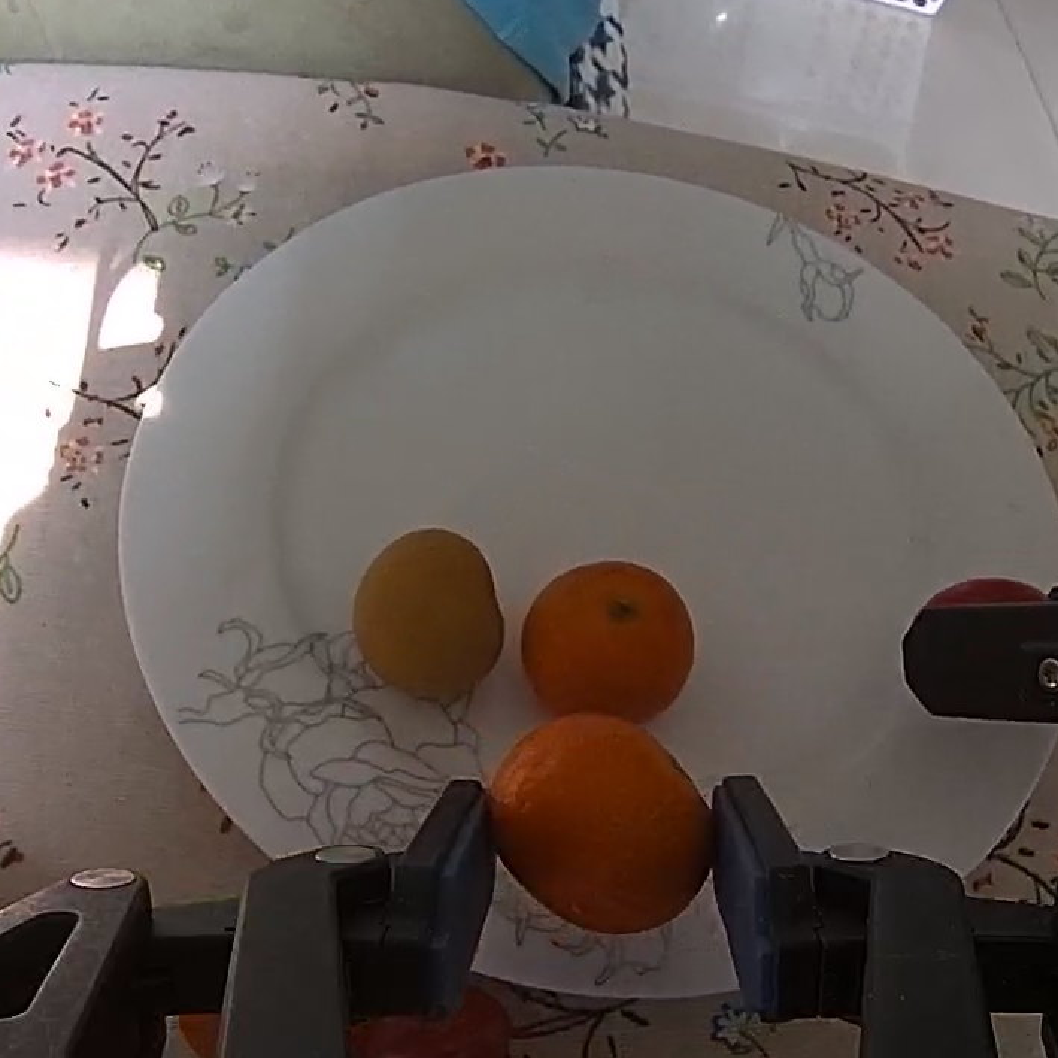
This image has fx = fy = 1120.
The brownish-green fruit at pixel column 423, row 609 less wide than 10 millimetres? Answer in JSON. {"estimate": false}
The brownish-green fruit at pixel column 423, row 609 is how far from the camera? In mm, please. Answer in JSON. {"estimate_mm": 195}
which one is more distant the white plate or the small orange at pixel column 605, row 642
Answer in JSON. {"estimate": "white plate"}
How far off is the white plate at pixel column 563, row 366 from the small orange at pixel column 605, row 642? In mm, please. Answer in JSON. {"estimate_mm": 87}
